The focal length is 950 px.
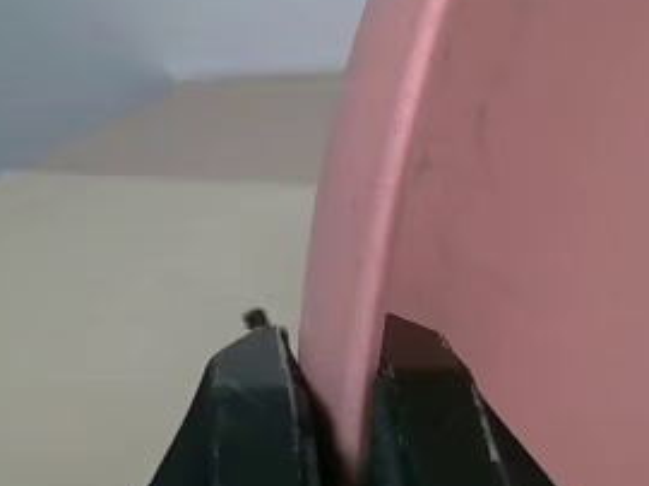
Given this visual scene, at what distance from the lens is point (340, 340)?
76mm

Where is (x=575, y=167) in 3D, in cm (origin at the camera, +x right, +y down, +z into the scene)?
(3.2, -1.0, 12.6)

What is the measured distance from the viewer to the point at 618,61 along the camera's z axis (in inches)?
5.15

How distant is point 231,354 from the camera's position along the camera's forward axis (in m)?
0.077

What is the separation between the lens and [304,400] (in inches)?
2.91

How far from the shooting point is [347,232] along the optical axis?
0.249ft

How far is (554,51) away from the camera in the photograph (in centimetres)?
11.9

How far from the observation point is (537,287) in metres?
0.123

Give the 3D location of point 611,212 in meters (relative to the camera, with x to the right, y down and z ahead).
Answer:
(0.039, -0.004, 0.134)

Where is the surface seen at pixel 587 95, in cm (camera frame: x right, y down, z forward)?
(3.3, -1.9, 12.6)

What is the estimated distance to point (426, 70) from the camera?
74 millimetres

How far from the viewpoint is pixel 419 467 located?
0.068 m
